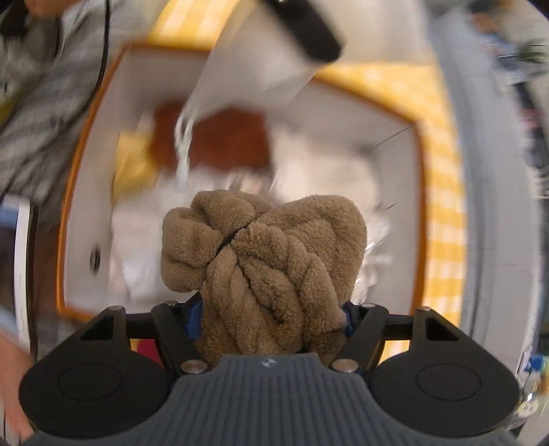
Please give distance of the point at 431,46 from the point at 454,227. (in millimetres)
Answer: roughly 1512 millimetres
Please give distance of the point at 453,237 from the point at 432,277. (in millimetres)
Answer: roughly 92 millimetres
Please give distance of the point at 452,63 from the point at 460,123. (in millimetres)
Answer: roughly 559 millimetres
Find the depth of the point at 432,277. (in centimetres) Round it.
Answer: Approximately 35 centimetres.
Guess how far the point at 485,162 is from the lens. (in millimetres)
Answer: It's 1067 millimetres away.
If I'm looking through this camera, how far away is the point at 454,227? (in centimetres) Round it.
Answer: Its depth is about 37 centimetres.
